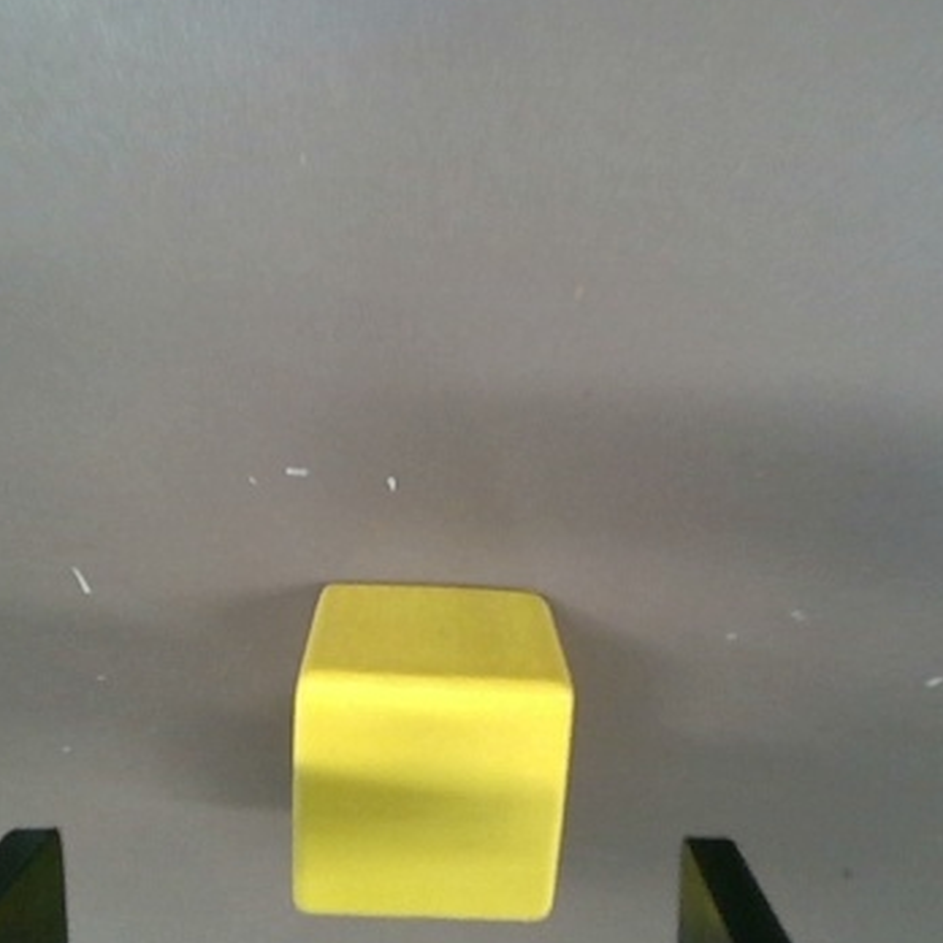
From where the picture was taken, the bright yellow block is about 191mm away.
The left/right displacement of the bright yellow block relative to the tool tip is 8mm right.
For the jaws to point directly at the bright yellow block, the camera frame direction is up.
